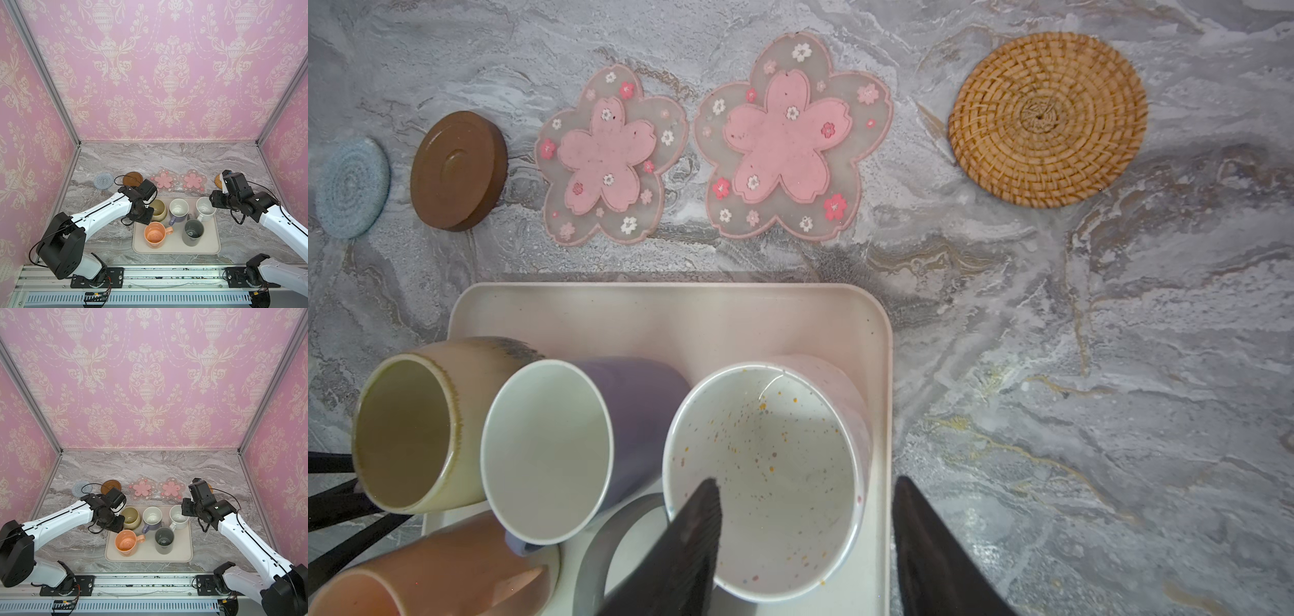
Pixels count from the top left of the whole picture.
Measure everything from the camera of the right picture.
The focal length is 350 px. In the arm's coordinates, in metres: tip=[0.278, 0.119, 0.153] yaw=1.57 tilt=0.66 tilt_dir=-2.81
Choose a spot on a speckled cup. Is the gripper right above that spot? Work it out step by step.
Speckled cup: at (767, 417)
Going straight down, the gripper lands at: (852, 413)
Gap right in the image ~ -0.057 m
Gap up in the image ~ -0.002 m
Image right, in the arm's axes = (cos(yaw), sin(yaw)) = (cos(1.57), sin(1.57)) = (0.001, 1.000)
Image up, in the arm's axes = (-sin(yaw), cos(yaw)) = (-1.000, 0.001)
Move = gap right * image right + gap up * image up = -0.057 * (0.001, 1.000) + (-0.002) * (-1.000, 0.001) = (0.002, -0.057) m
Goal = tip + move = (0.278, 0.119) + (0.002, -0.057) = (0.280, 0.062) m
Length of the move = sqrt(0.002**2 + (-0.057)**2) = 0.057 m
Lined up (within 0.02 m)? 0.057 >= 0.02, so no
